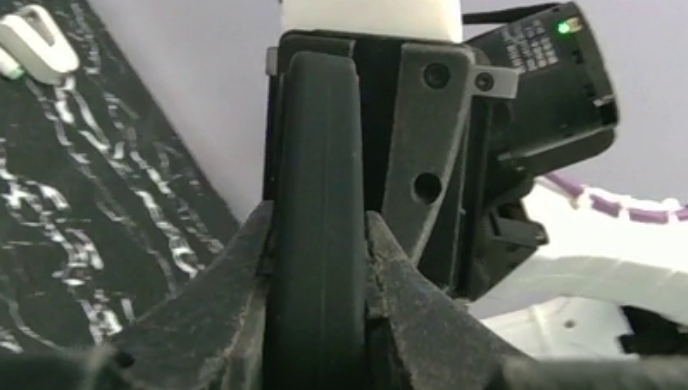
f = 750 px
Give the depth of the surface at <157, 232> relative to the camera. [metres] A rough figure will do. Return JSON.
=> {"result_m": 0.68}
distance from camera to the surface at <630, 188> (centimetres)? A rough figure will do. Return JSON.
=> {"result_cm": 77}
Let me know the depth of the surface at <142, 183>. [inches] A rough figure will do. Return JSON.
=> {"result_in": 27}
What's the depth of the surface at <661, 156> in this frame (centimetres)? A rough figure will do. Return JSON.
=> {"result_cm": 75}
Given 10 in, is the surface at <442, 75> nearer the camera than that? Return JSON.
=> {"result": true}
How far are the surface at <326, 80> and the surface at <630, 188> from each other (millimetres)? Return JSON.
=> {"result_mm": 721}
